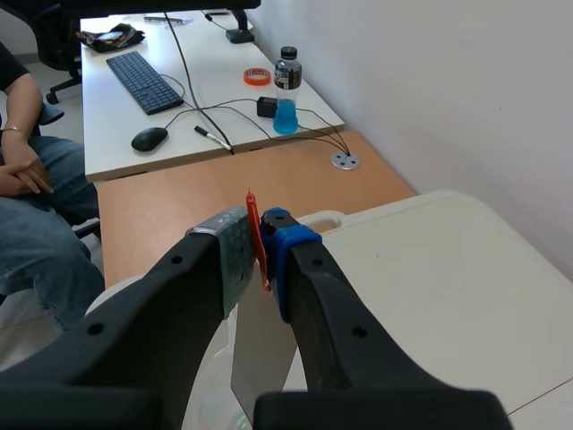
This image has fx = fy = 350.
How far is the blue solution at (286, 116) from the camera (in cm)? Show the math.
True size ≈ 9.1 cm
Endpoints: (286, 99), (286, 133)
Apparent size = 133 - 99 = 34 px
Distance = focal length · true size / apparent size = 350 · 9.1 / 34 = 93.7 cm
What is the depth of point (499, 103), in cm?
59.2
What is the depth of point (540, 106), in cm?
53.0
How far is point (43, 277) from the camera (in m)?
0.903
